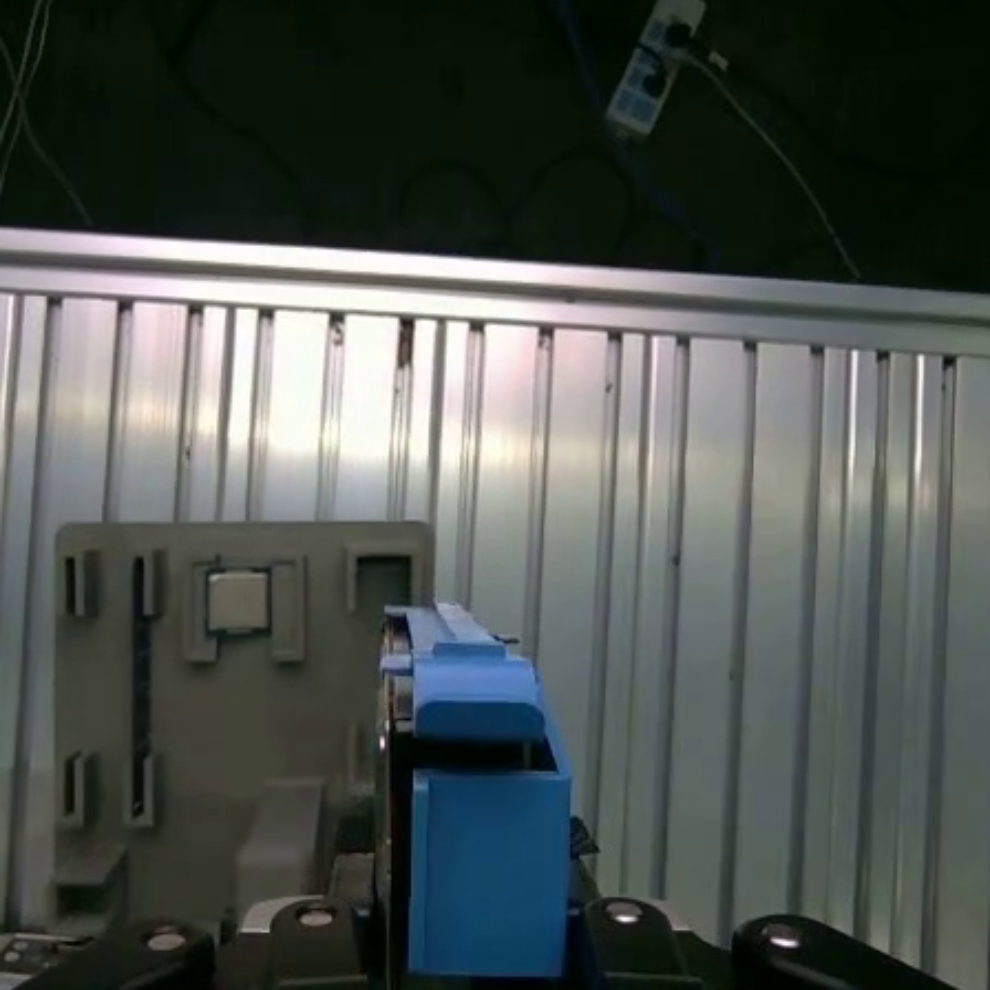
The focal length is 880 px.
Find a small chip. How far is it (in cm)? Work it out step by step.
Pixel: (237, 604)
Edges: (238, 569), (238, 633)
Size in the image = 633 - 569 = 64 px
True size: about 3.5 cm
Depth = focal length * true size / size in the image = 880 * 3.5 / 64 = 48.1 cm
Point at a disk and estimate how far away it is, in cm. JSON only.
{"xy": [469, 798], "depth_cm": 11.2}
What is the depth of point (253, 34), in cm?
134.1
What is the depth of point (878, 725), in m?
0.503
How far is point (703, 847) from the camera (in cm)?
49.6
